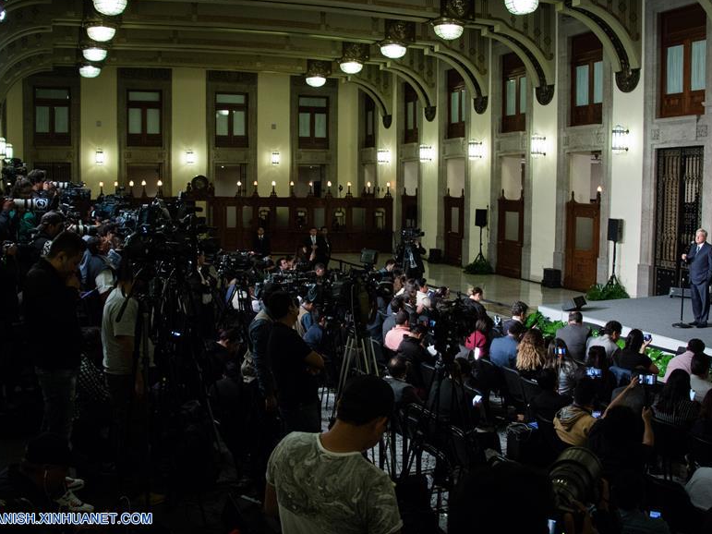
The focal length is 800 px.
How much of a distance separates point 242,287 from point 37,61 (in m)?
18.6

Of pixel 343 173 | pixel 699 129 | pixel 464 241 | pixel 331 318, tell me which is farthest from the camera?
pixel 343 173

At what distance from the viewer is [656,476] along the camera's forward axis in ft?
22.1

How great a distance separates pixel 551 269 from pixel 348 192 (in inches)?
435

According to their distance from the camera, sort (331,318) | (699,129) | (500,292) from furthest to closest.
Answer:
(500,292) → (699,129) → (331,318)

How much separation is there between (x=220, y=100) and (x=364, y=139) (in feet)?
18.1

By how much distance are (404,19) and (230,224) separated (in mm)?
11676

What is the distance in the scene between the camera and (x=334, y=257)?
26590 millimetres

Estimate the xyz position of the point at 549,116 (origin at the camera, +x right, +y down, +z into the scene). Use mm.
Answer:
(4482, -3485, 18445)

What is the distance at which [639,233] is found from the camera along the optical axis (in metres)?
15.5

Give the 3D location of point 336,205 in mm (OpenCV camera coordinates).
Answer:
(-669, -2128, 27713)

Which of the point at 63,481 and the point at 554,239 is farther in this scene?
the point at 554,239

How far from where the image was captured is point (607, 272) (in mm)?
16306

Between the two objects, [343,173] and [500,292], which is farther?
[343,173]

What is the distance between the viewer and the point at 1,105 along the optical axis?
2446 centimetres

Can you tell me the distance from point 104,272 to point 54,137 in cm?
2216

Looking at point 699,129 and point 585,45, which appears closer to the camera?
point 699,129

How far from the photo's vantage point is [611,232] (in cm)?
1576

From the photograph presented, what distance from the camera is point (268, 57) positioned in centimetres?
2692

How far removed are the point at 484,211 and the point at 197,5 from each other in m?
8.77

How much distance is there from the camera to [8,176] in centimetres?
1096

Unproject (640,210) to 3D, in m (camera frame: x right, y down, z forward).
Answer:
(5.53, -1.10, 15.40)

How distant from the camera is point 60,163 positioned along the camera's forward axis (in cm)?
2817
